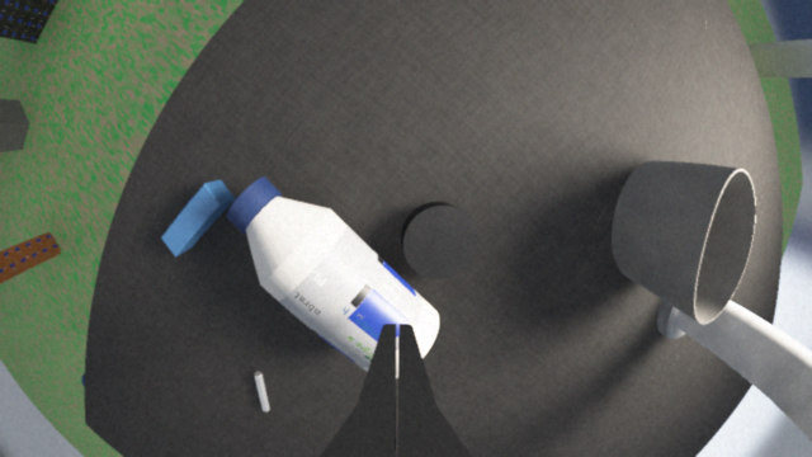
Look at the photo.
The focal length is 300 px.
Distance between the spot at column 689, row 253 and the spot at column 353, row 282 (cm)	20.2
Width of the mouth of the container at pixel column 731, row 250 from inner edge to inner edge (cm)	11.5
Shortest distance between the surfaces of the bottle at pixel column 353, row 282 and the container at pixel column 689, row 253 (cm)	15.9
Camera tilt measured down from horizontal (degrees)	75
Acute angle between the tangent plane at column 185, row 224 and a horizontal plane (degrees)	0
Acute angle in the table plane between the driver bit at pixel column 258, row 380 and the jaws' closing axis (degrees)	85
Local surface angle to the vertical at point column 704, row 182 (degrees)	1
